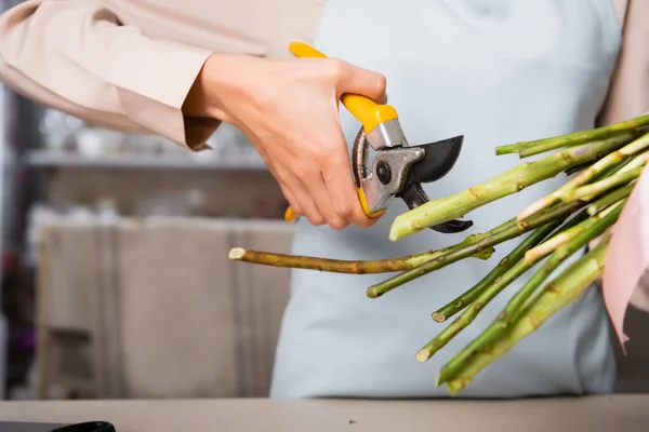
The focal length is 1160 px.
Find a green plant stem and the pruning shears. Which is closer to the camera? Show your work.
Green plant stem: pixel (498, 187), depth ≈ 70.0 cm
Pruning shears: pixel (391, 157), depth ≈ 88.3 cm
Compare the depths: 70.0 < 88.3
Closer to the camera: green plant stem
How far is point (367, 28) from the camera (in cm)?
115.9
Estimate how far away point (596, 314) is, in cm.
117.7
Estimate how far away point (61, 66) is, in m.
1.07
